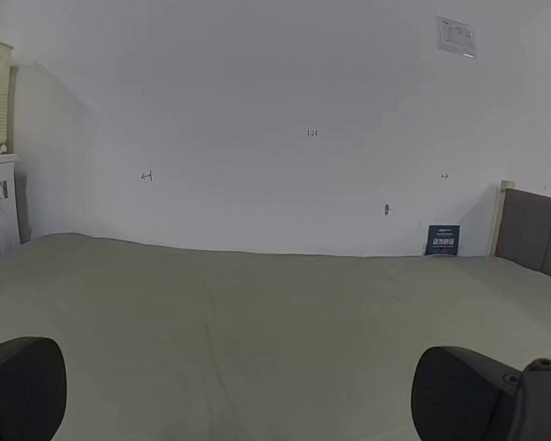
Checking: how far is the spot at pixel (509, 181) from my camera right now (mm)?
From the viewpoint of this photo, the spot at pixel (509, 181) is 1210 mm away.
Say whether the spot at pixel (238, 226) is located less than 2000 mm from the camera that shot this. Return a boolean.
True
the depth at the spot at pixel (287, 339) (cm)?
In camera coordinates, the spot at pixel (287, 339) has a depth of 62.8 cm.
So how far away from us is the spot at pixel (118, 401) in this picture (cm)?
The estimated depth of the spot at pixel (118, 401) from the camera is 39.1 cm.
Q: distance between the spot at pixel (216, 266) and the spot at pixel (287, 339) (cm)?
Measured point to point, the spot at pixel (216, 266) and the spot at pixel (287, 339) are 44.7 cm apart.
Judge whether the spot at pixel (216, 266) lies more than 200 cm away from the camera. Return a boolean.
False
